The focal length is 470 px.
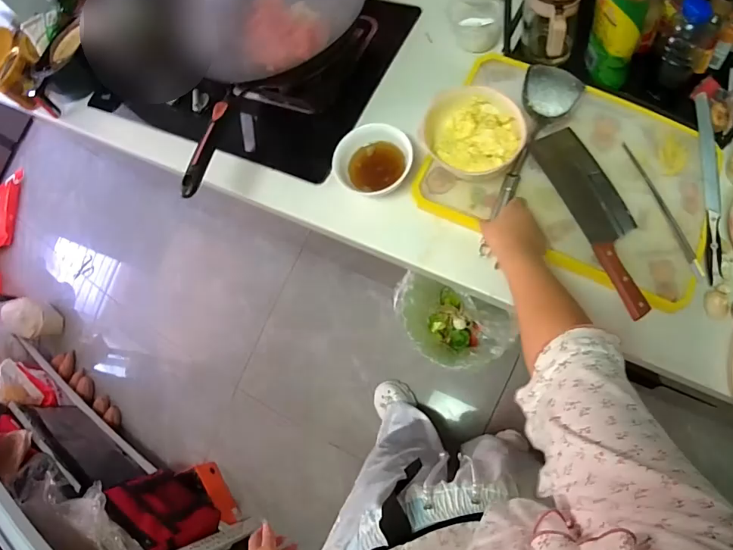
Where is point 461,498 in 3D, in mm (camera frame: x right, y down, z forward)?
(96, 236, 444)

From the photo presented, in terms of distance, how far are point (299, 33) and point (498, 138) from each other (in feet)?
1.33

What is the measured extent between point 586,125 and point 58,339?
2212 millimetres

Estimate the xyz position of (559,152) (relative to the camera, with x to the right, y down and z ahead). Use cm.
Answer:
(28.1, -18.1, 62.4)

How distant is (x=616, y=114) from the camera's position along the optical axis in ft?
2.02

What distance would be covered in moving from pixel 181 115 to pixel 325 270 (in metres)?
0.72

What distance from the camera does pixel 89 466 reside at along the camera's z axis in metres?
1.13

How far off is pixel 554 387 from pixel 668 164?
468 mm

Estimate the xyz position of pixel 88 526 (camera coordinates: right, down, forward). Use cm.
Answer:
(-73.0, 63.9, 90.8)

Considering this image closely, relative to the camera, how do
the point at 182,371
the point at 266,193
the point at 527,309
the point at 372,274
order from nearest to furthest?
the point at 527,309 → the point at 266,193 → the point at 372,274 → the point at 182,371

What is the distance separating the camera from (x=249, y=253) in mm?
1600

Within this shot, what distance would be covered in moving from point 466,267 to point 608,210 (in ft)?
0.73

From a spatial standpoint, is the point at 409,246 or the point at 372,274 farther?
the point at 372,274

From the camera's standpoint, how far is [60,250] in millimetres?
3709

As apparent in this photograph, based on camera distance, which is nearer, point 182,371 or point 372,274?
point 372,274

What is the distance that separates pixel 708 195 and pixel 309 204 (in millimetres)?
626

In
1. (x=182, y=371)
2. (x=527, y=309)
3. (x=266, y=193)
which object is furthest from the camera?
(x=182, y=371)

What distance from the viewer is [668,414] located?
3.768ft

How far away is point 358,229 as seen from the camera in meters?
0.71

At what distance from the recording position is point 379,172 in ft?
2.21

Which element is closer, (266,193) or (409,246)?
(409,246)

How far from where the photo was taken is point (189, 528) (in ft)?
3.82

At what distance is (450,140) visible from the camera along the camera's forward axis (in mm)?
618
